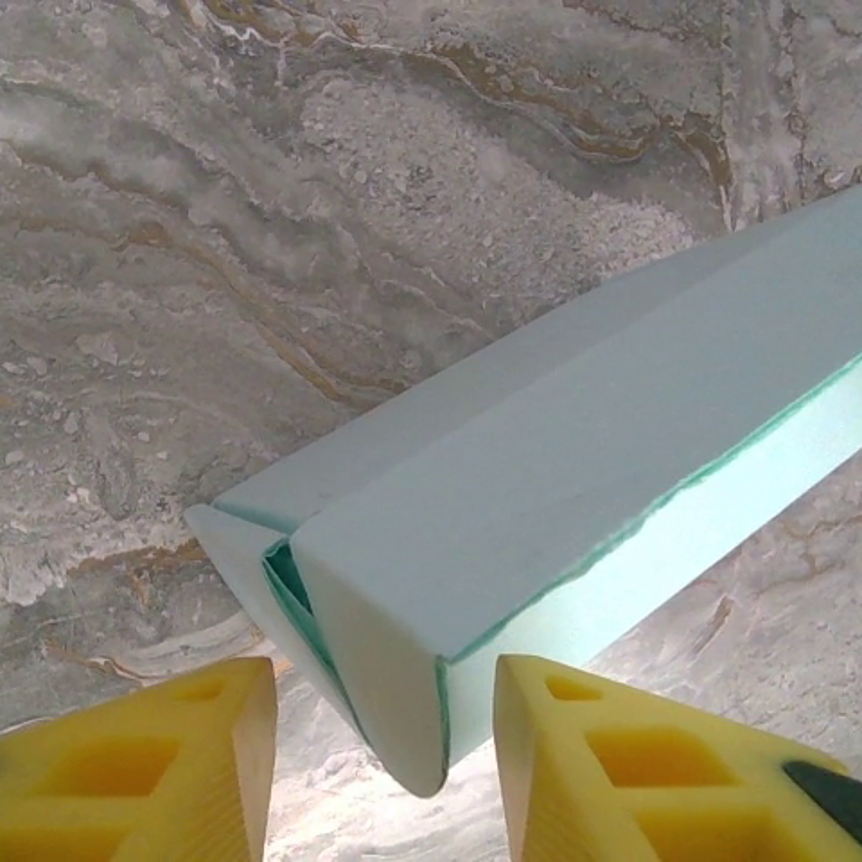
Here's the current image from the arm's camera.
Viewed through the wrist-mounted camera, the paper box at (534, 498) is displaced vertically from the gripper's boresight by 0.015 metres up.
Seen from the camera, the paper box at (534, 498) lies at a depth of 0.109 metres.
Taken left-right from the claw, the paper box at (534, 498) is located 0.023 metres right.
